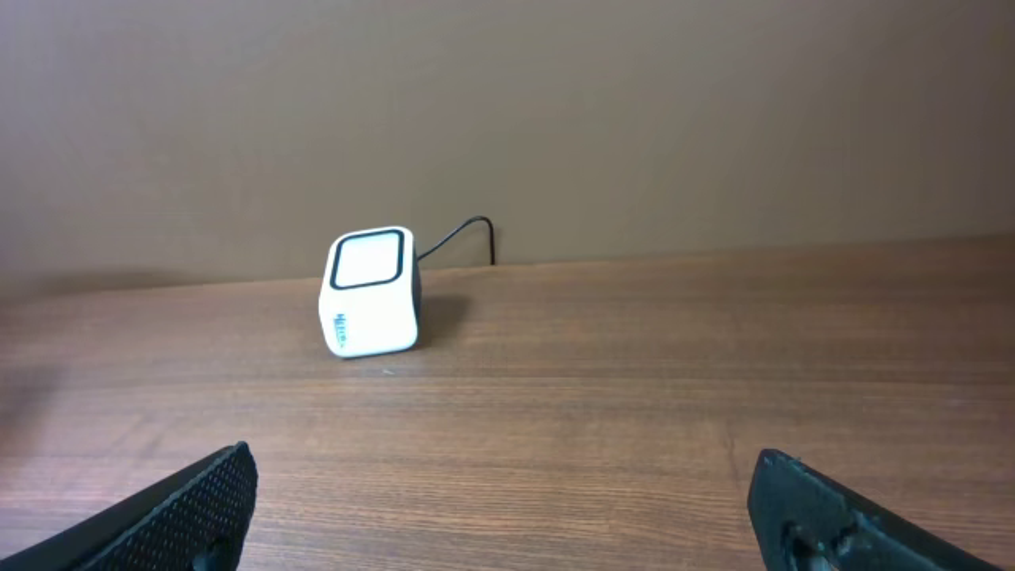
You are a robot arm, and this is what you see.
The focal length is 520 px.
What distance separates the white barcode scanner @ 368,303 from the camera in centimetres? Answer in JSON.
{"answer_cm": 47.5}
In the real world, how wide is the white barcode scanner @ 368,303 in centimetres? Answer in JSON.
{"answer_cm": 9.5}
